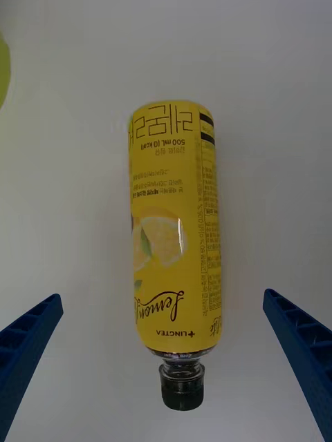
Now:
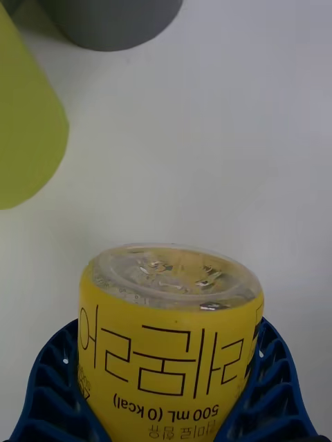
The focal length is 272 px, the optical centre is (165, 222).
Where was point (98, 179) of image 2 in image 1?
[44, 88]
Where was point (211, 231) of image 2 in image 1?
hidden
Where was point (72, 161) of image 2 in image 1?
[16, 79]
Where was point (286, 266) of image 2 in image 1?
[239, 115]
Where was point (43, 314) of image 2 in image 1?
[23, 226]
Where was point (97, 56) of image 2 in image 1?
out of view
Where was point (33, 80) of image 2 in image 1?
out of view
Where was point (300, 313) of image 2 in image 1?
[260, 156]
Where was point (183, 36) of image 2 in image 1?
out of view
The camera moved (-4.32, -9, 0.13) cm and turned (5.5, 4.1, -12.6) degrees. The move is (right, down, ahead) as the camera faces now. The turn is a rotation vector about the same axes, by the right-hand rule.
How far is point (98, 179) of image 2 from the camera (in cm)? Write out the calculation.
Match in image 1: (44, 88)
Lens distortion: small
Without the rotation = (44, 88) rotated by (-5.5, -4.1, 12.6) degrees = (56, 91)
Parallax in y = 91 − 179 = -88 px
Pixels from centre = 91 − 222 = -131 px
Depth = (focal length × move down − pixels from centre × move ahead) / parallax = (272 × (-9) − (-131) × 0.13) / (-88) = (-2448 − (-17.03)) / (-88) = -2430.97 / (-88) = 27.6 cm
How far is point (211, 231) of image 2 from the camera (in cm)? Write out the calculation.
Match in image 1: hidden, so can't triangulate
Depth by eye ≈ 24.7 cm
